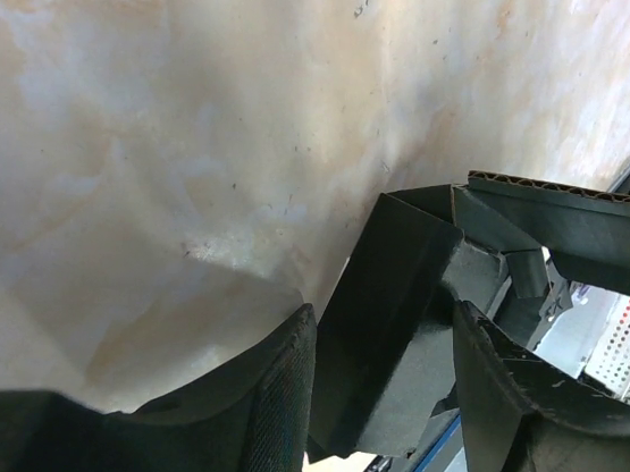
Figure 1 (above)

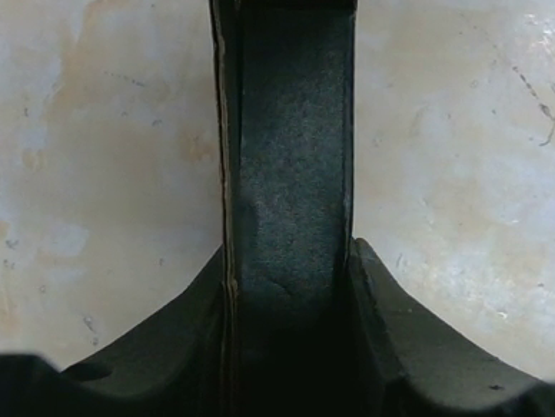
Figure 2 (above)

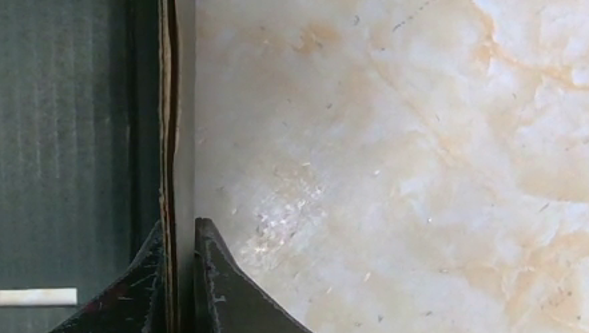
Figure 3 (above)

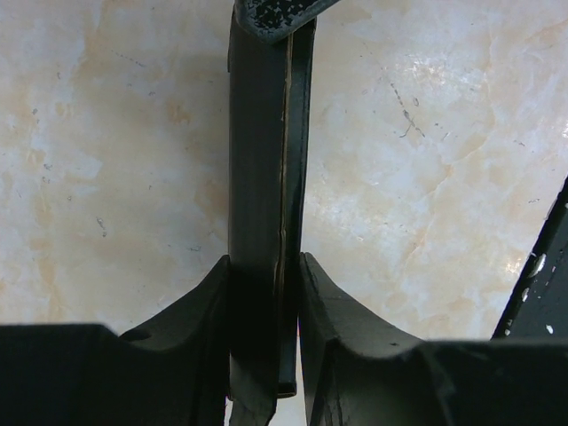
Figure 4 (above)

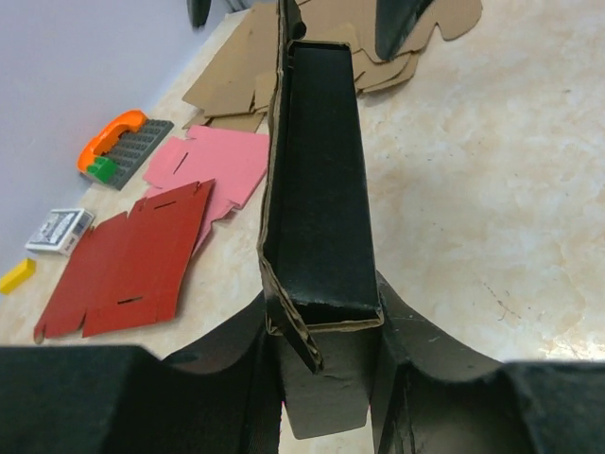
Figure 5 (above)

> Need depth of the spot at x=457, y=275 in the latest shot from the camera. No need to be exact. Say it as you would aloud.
Twenty-eight centimetres
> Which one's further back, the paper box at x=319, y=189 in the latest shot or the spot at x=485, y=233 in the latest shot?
The spot at x=485, y=233 in the latest shot
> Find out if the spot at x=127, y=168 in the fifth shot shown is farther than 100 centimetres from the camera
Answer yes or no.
No
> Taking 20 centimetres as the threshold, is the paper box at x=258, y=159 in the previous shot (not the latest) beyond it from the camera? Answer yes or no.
No
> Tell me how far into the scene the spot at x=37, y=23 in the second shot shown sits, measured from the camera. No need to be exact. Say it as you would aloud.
Twenty-two centimetres
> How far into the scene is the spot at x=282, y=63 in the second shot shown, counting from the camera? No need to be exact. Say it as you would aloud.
Twelve centimetres
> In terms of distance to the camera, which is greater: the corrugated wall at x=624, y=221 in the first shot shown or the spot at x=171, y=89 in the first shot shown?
The corrugated wall at x=624, y=221 in the first shot shown
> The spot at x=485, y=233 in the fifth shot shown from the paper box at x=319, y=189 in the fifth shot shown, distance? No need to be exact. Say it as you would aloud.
Twenty-two centimetres
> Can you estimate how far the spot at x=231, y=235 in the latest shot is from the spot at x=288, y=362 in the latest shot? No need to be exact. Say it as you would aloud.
Thirty-three centimetres
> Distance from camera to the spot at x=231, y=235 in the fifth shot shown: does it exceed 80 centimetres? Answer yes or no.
No
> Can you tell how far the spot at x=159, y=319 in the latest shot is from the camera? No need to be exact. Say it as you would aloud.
Thirty-eight centimetres
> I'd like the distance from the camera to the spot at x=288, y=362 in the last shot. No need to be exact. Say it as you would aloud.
Ten centimetres
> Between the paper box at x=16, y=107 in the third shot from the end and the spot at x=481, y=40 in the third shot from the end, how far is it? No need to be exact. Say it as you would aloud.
Sixteen centimetres
